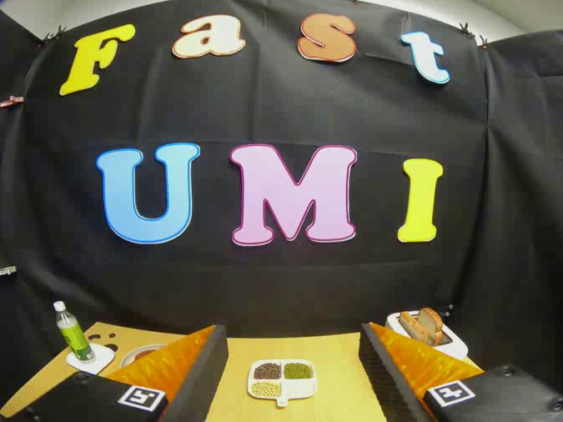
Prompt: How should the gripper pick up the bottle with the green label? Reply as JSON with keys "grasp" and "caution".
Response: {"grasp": "close around the sides of the body and keep it upright", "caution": "squeeze gently so it doesn't crush or tip"}

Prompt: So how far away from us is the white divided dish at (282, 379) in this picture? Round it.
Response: 20 in.

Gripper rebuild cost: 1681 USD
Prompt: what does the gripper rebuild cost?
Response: The gripper rebuild costs 1681 USD.

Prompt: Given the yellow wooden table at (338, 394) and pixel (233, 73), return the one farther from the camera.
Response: Pixel (233, 73).

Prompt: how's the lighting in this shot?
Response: bright enough, scene clearly visible

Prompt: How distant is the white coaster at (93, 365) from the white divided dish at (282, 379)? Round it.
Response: That's roughly 20 in.

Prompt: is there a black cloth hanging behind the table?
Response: yes, there is

